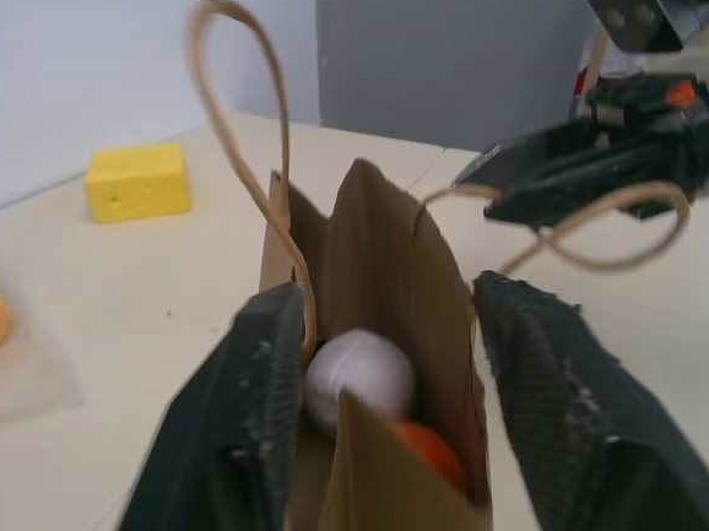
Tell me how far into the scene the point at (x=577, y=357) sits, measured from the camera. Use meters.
The point at (x=577, y=357) sits about 0.068 m away.
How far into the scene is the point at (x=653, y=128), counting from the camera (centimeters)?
Its depth is about 20.0 cm.
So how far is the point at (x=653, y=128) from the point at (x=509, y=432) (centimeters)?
It comes to 17.5 cm.
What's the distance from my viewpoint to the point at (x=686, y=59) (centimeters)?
19.4 cm, roughly.
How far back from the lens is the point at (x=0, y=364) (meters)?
About 0.360 m from the camera.
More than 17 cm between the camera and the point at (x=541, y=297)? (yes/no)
No
